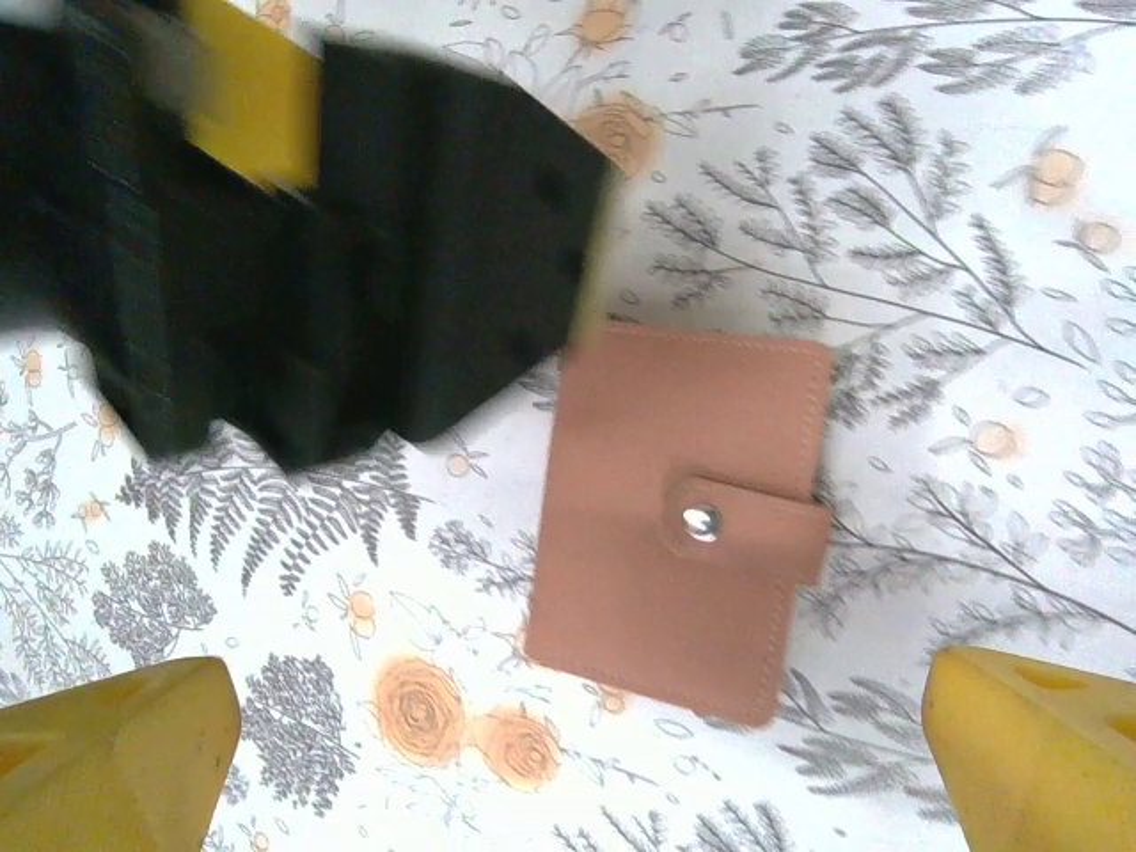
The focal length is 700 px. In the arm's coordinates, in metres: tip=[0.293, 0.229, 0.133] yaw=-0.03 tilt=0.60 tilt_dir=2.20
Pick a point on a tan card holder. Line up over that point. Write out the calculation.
Tan card holder: pixel (684, 531)
Where the gripper would land: (725, 563)
Error right in the picture ≈ -0.011 m
Error up in the picture ≈ 0.008 m
Picture right, in the arm's axes = (cos(yaw), sin(yaw)) = (cos(-0.03), sin(-0.03)) = (1.000, -0.030)
Picture up, in the arm's axes = (-sin(yaw), cos(yaw)) = (0.030, 1.000)
Move = error right × picture right + error up × picture up = -0.011 × (1.000, -0.030) + 0.008 × (0.030, 1.000) = (-0.011, 0.008) m
New position = tip + move = (0.293, 0.229) + (-0.011, 0.008) = (0.282, 0.237) m
Distance to move = √((-0.011)² + 0.008²) = 0.014 m
Lined up to begin with (within 0.02 m)? 0.014 < 0.02, so yes
